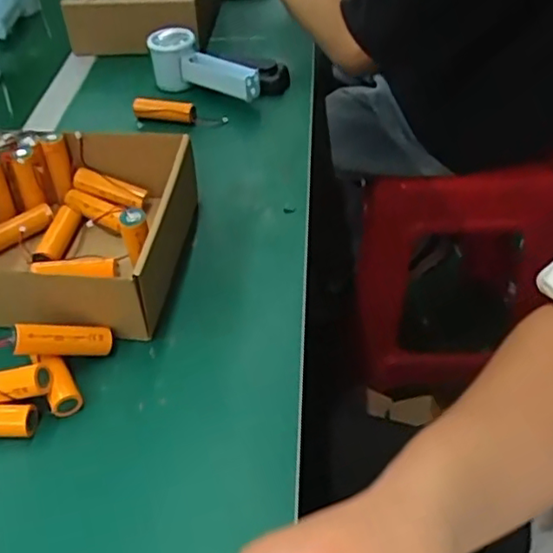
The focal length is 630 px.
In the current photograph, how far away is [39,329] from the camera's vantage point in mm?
436

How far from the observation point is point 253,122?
0.716 metres

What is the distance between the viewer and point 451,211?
972 mm

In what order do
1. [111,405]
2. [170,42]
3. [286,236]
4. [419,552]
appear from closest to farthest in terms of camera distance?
1. [419,552]
2. [111,405]
3. [286,236]
4. [170,42]

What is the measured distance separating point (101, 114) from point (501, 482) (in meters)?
0.678

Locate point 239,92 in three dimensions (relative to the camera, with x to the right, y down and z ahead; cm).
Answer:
(-4.4, -21.4, 72.9)

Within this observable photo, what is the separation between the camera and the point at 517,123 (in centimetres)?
86.8

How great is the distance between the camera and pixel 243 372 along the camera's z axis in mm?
464

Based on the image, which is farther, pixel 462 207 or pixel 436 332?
pixel 436 332

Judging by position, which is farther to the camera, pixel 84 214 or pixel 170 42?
pixel 170 42

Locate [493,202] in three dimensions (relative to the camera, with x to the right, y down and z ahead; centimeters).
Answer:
(32.5, -11.1, 97.1)

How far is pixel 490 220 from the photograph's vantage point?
0.982m

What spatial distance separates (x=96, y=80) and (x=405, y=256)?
533 mm

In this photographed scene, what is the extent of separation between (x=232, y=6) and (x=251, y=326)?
26.32 inches

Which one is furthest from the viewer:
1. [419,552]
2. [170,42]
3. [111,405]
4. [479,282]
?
[479,282]

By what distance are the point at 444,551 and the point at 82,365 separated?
0.289 meters

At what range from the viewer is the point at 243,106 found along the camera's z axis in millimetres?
731

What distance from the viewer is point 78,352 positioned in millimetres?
459

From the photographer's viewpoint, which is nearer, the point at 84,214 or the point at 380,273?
the point at 84,214

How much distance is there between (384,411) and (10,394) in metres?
0.805

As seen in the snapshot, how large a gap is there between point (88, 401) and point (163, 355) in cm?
6.3

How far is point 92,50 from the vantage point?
0.852 meters

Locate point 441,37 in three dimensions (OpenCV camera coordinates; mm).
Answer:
(191, -277, 745)
